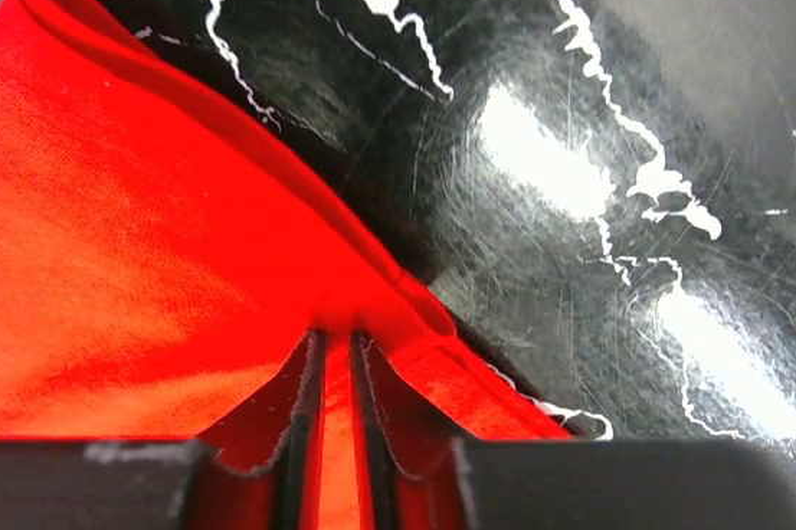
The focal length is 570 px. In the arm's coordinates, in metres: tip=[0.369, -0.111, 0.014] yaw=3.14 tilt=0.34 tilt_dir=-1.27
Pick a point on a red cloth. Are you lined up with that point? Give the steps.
Red cloth: at (108, 255)
Where the gripper would land: (335, 346)
Offset right in the picture ~ -0.055 m
Offset up in the picture ~ 0.027 m
Picture right, in the arm's axes = (cos(yaw), sin(yaw)) = (cos(3.14), sin(3.14)) = (-1.000, 0.002)
Picture up, in the arm's axes = (-sin(yaw), cos(yaw)) = (-0.002, -1.000)
Move = offset right * picture right + offset up * picture up = -0.055 * (-1.000, 0.002) + 0.027 * (-0.002, -1.000) = (0.055, -0.027) m
New position = tip + move = (0.369, -0.111) + (0.055, -0.027) = (0.424, -0.138) m
Length of the move = sqrt(0.055**2 + (-0.027)**2) = 0.061 m
Lined up (within 0.02 m)? 0.061 >= 0.02, so no
